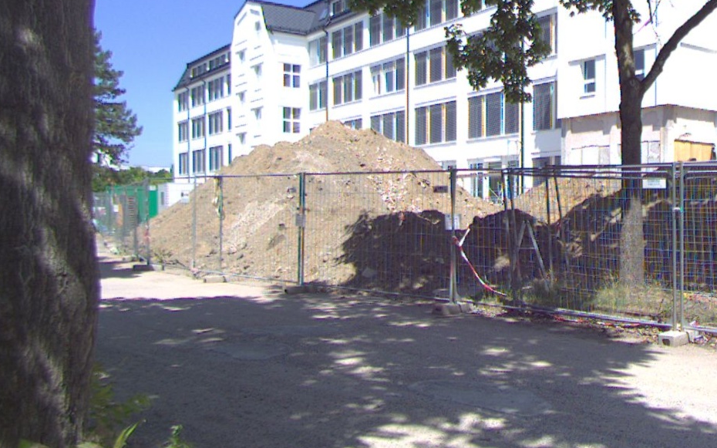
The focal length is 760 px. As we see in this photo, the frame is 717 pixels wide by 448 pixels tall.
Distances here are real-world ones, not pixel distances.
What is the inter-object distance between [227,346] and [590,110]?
31049mm

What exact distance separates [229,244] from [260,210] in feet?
6.17

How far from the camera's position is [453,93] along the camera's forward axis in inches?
2027

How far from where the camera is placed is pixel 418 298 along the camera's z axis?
11.8m

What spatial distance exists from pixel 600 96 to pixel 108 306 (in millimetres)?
28795

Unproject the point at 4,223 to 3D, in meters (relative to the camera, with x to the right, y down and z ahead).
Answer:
(-1.02, 0.00, 2.48)

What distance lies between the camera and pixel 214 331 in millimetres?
9316

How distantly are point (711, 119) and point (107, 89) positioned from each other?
50.7m

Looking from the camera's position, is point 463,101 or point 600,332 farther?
point 463,101

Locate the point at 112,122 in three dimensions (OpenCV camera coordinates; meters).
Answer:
(-18.94, -7.70, 64.83)

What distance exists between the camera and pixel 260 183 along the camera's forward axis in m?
22.2

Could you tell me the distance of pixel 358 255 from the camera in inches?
574

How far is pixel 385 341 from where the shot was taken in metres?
8.32

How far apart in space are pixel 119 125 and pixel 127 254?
46.0m

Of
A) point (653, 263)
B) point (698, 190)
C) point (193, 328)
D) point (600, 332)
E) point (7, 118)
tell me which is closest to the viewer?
point (7, 118)

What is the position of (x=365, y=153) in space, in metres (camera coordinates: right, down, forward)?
(0.27, -2.16, 24.65)

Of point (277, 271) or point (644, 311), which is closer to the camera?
point (644, 311)

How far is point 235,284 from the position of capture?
558 inches

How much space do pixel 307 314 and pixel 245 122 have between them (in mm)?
65666

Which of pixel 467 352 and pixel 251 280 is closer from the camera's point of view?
pixel 467 352

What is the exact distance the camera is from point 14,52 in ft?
8.35

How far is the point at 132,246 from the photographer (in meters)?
21.4

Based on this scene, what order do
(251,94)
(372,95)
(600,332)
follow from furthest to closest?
1. (251,94)
2. (372,95)
3. (600,332)
